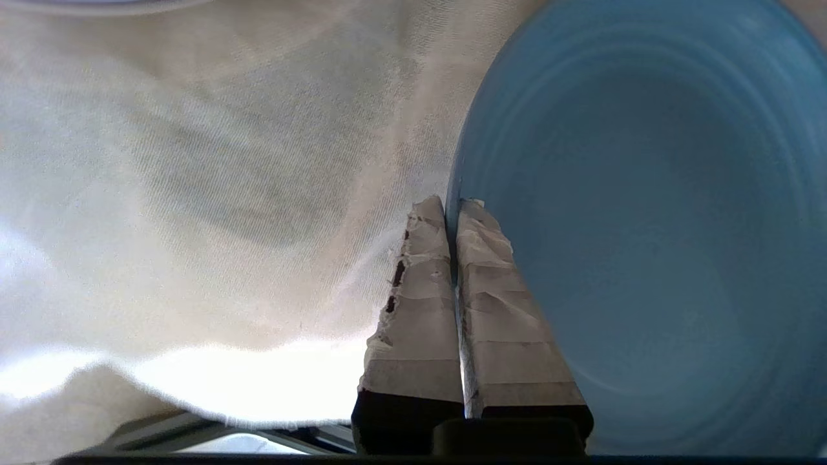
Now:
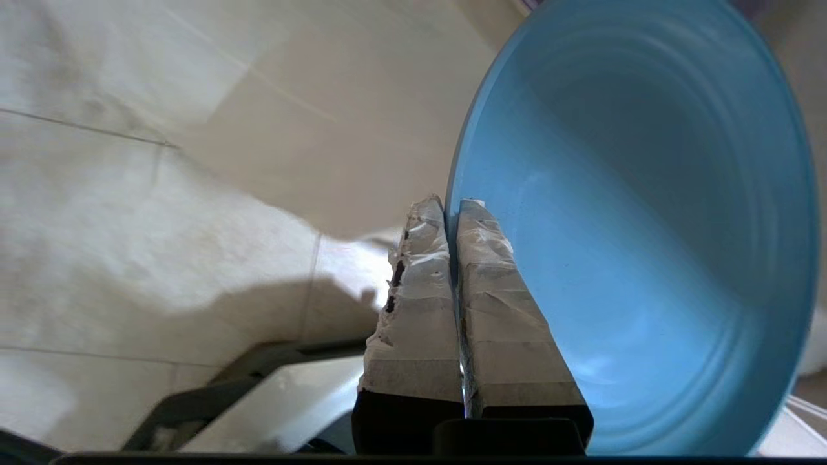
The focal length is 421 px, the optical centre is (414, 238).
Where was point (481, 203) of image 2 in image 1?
moved
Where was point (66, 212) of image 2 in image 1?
out of view
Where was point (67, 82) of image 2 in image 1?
out of view
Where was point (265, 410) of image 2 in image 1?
out of view
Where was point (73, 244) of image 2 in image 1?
out of view
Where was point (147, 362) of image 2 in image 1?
out of view
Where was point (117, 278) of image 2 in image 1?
out of view
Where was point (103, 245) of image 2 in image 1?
out of view
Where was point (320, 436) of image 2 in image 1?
out of view
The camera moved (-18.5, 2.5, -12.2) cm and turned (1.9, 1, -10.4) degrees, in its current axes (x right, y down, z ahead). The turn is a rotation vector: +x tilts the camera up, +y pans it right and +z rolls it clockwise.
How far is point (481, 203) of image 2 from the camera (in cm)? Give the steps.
In image 1: it moved, so can't triangulate
Estimated depth ≈ 14.3 cm
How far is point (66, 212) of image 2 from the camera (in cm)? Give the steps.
In image 1: out of view, so can't triangulate
Estimated depth ≈ 60.3 cm
